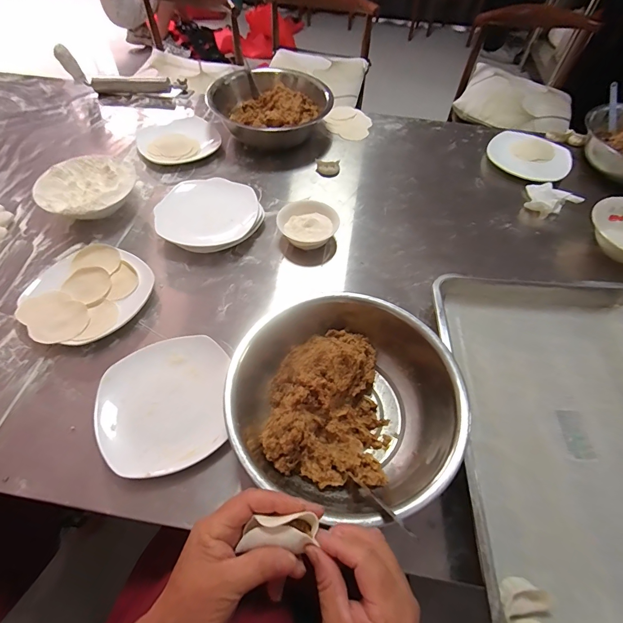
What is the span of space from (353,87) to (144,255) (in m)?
1.009

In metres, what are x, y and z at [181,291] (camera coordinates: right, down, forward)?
(-0.219, -0.034, 0.600)

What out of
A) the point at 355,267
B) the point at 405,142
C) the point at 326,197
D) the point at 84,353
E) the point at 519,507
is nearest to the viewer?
the point at 519,507

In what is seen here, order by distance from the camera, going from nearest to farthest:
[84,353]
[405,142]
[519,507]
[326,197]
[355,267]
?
[519,507], [84,353], [355,267], [326,197], [405,142]

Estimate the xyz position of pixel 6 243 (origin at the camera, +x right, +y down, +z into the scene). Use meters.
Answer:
(-0.540, -0.120, 0.632)

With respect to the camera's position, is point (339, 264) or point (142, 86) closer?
point (339, 264)

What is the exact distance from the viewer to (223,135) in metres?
0.871

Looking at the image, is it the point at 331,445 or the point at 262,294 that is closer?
the point at 331,445

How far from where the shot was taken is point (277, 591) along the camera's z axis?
0.275 meters

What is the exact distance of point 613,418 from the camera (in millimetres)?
495

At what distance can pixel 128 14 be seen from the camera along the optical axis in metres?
2.101

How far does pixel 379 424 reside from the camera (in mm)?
473

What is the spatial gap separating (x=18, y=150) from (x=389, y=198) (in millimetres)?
826

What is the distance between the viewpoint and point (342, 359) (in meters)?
0.466

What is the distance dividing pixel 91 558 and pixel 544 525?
0.960 metres

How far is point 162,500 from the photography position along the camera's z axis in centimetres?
42.1

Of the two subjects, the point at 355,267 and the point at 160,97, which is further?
the point at 160,97

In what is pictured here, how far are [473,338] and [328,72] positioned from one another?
1.122 metres

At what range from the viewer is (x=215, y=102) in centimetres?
82.2

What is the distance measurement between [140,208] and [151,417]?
435mm

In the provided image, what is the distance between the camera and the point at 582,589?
1.237ft

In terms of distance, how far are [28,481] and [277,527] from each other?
353 millimetres

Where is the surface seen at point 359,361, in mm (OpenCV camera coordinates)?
(65, 67, 478)
